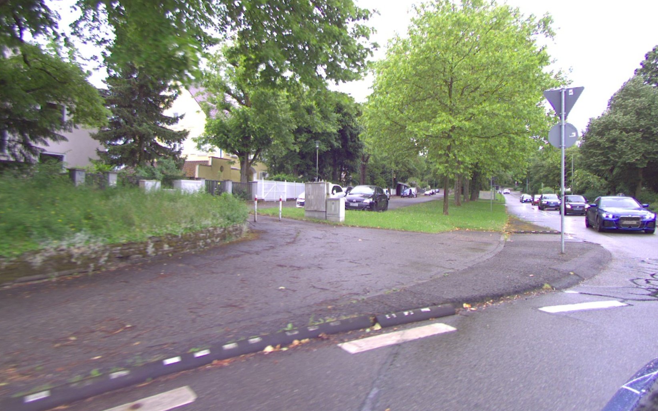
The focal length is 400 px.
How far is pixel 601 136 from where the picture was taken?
43418 millimetres

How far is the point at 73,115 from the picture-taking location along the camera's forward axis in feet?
46.0

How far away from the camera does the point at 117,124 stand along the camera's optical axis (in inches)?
840

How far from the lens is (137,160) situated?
862 inches

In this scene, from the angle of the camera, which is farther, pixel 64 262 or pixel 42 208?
pixel 42 208

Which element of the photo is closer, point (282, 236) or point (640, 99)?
point (282, 236)

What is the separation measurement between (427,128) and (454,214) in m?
4.82

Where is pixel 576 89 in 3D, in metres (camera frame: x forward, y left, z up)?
(9.28, -5.69, 2.57)

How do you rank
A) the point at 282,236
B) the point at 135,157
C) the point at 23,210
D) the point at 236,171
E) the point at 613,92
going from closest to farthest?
the point at 23,210
the point at 282,236
the point at 135,157
the point at 236,171
the point at 613,92

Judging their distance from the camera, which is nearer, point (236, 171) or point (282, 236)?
point (282, 236)

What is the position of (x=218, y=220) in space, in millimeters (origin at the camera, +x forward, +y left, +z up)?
(8918, 2489, -319)

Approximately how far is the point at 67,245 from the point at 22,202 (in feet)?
4.72

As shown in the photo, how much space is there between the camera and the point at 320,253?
841 centimetres

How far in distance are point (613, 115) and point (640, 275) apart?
149 ft

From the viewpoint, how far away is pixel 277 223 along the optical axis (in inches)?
545

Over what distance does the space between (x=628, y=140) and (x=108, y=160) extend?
156 feet

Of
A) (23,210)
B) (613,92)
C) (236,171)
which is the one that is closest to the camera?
(23,210)

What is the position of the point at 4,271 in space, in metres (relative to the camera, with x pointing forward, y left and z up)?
(5.05, 4.20, -0.82)

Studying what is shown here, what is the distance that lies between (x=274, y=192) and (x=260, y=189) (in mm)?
2433

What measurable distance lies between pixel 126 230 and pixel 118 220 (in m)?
0.33

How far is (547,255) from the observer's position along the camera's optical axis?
8.98m

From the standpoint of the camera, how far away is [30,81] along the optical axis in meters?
12.2

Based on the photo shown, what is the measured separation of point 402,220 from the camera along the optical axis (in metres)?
16.3
